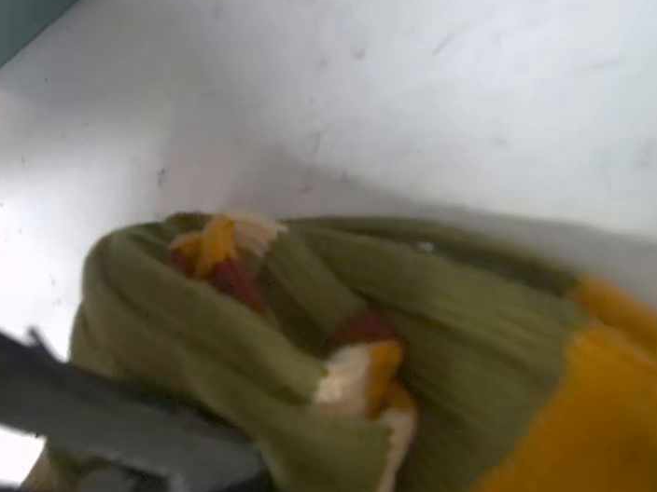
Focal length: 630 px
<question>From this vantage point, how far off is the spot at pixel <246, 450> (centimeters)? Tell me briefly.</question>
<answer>The spot at pixel <246, 450> sits 9.0 cm from the camera.</answer>
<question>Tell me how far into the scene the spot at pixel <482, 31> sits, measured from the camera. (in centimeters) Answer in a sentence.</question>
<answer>Seen from the camera, the spot at pixel <482, 31> lies at a depth of 10.1 cm.</answer>
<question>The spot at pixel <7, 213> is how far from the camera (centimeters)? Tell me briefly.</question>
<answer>The depth of the spot at pixel <7, 213> is 22.8 cm.</answer>
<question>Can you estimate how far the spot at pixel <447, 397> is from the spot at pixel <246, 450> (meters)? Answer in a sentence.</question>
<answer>Measured point to point, the spot at pixel <246, 450> and the spot at pixel <447, 397> are 0.029 m apart.</answer>
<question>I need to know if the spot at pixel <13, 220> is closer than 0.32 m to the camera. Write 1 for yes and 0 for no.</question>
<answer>1</answer>
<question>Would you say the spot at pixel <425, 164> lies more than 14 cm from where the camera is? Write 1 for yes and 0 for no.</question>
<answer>0</answer>
